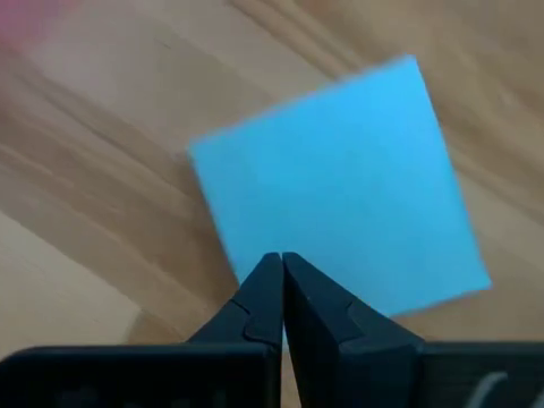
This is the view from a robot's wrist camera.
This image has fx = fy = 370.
In this picture, how far from the camera is point <492, 64>?
12.3 centimetres
Checking: how far is point <359, 201> from my camera right now?
12.4 centimetres
Find the depth of point <121, 190>.
13.0 centimetres
how far point <98, 289> from point <398, 155>
11.7 centimetres
How far does the camera sit from point <30, 168>?
12.9 centimetres
